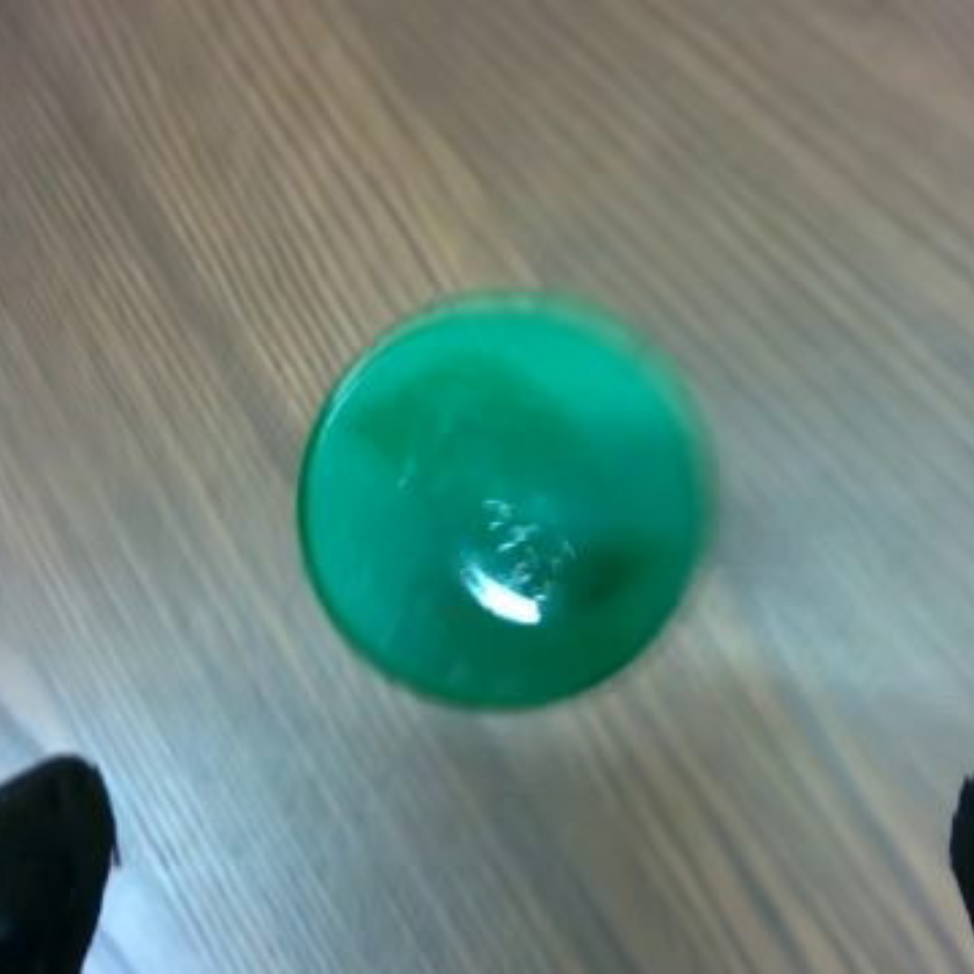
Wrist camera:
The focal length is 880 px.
Q1. For a student exercise: find the displacement, in the gripper frame, from the fingertips to the green lid. Spell it out.
A1. Left by five millimetres, up by twenty millimetres, forward by forty-eight millimetres

